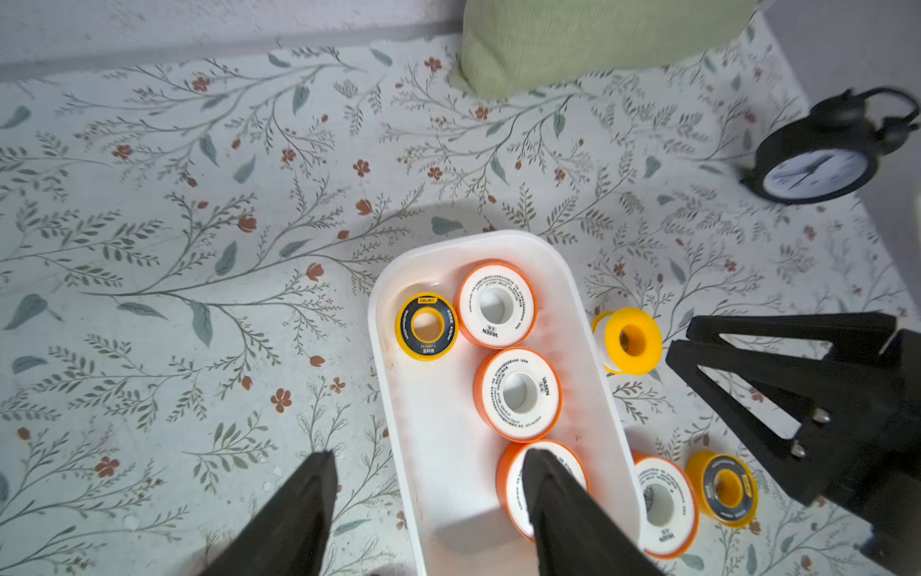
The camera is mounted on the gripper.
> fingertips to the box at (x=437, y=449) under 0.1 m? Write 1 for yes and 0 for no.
0
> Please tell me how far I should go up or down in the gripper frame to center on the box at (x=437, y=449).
down 0.146 m
